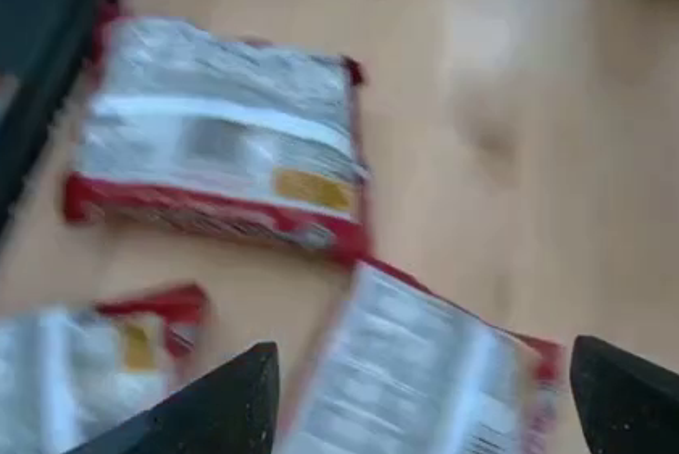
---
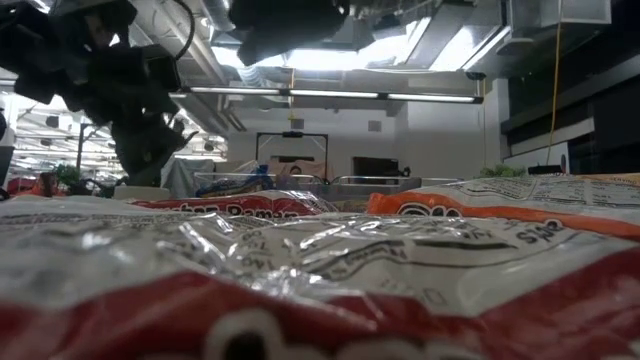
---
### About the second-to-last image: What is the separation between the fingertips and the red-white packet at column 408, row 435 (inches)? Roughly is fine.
3 inches.

